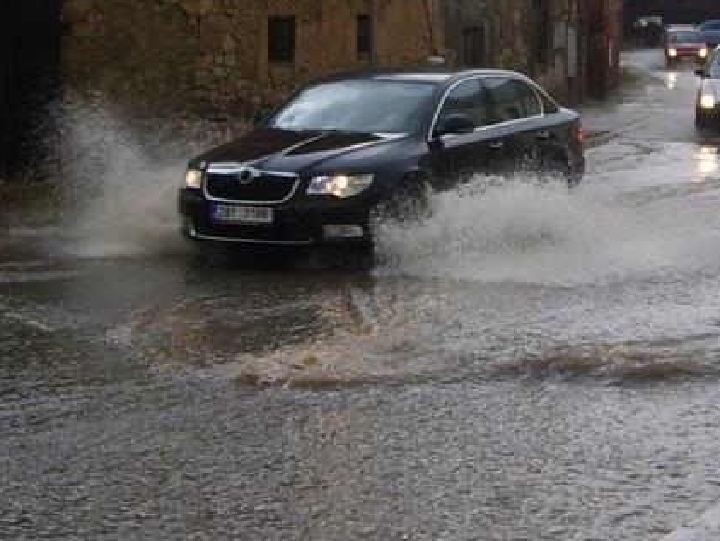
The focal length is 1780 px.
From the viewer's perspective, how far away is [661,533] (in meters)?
6.40

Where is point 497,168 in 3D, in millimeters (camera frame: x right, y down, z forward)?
(1153, -860, 14920)

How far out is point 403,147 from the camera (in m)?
13.8

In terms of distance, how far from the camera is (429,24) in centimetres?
2838

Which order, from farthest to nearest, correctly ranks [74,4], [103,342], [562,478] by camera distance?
1. [74,4]
2. [103,342]
3. [562,478]

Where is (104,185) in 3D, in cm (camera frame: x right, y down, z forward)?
(-260, -88, 1857)

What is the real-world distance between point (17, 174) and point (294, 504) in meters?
12.2

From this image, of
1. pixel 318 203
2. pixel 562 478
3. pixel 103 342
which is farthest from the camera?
pixel 318 203

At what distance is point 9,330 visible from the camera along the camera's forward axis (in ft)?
35.9

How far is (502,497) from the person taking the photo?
22.8 feet

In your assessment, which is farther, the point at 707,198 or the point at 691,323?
the point at 707,198

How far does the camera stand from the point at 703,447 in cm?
775

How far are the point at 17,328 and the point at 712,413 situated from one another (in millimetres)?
4513

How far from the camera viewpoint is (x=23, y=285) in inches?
502

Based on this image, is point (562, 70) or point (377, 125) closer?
point (377, 125)

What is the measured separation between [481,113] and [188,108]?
488 centimetres

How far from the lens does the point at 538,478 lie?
723 centimetres

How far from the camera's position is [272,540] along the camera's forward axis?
6421mm

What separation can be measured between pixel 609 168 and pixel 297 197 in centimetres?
1119

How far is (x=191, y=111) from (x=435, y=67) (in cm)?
424

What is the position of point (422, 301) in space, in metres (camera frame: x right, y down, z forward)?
(0.42, 0.20, 11.87)

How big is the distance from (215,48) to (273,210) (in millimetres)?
6151

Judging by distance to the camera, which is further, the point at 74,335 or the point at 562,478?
the point at 74,335
